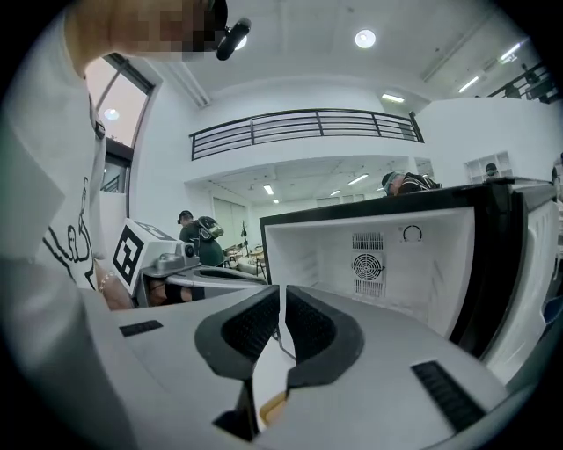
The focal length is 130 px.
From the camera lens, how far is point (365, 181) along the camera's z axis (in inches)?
168.61

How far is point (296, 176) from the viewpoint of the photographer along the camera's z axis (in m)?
3.864

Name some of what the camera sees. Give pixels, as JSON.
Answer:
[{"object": "tan lid", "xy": [271, 405]}]

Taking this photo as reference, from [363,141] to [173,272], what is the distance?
3479 mm

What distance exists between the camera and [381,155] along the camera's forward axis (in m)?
2.373

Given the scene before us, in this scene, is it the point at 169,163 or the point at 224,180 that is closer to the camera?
the point at 169,163

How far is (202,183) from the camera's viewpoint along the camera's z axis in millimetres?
3314

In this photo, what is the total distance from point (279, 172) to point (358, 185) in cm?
313.0

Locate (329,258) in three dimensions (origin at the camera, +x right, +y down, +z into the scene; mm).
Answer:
(165, 130, 444)

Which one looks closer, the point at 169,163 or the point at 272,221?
the point at 272,221

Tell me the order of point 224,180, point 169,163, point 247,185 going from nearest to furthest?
point 169,163 < point 224,180 < point 247,185

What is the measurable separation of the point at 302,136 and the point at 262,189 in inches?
93.20

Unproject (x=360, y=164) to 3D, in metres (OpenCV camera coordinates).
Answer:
(2.060, -1.513, 3.081)

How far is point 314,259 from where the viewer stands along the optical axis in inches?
18.00

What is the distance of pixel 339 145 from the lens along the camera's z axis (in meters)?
2.441

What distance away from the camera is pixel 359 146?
240.8 centimetres

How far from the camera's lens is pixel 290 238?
1.289 ft

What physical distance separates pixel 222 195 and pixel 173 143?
2.362 meters
